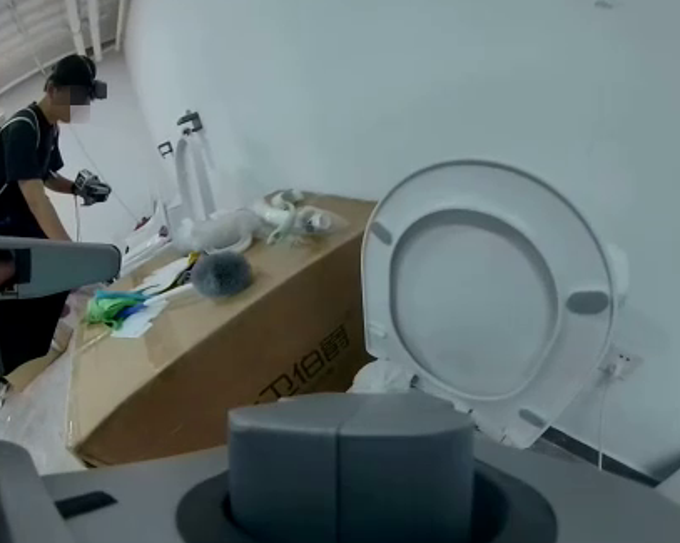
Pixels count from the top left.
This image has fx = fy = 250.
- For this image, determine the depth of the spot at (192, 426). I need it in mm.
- 379 mm
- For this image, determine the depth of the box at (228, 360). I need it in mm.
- 402 mm
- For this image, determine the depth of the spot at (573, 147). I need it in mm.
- 274 mm
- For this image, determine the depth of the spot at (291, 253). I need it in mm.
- 537 mm
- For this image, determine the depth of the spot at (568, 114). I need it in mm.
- 259 mm
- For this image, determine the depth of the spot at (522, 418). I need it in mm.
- 268 mm
